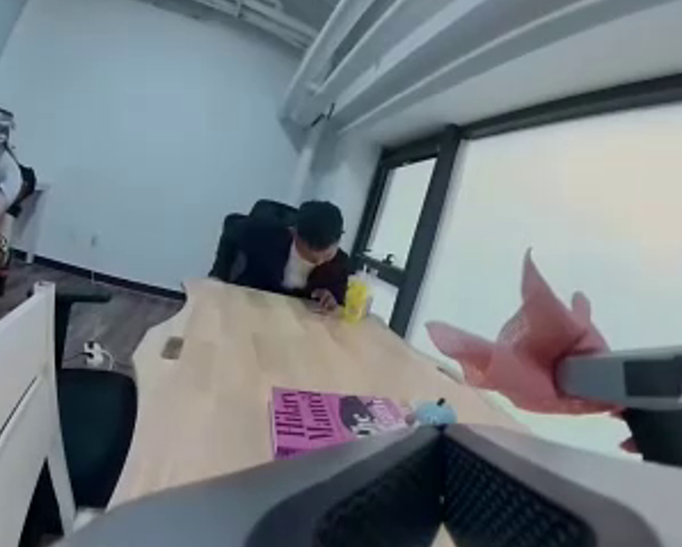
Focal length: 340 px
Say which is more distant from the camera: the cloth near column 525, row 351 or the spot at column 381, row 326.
The spot at column 381, row 326.

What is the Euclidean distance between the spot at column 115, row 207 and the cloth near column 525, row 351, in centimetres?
Approx. 357.6 cm.

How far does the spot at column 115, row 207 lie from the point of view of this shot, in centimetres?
Approx. 296.9 cm.

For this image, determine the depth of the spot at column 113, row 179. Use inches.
Approx. 114.8 in.

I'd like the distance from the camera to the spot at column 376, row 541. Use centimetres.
Approx. 7.5 cm.

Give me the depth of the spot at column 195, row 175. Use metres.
Approx. 3.120 m.

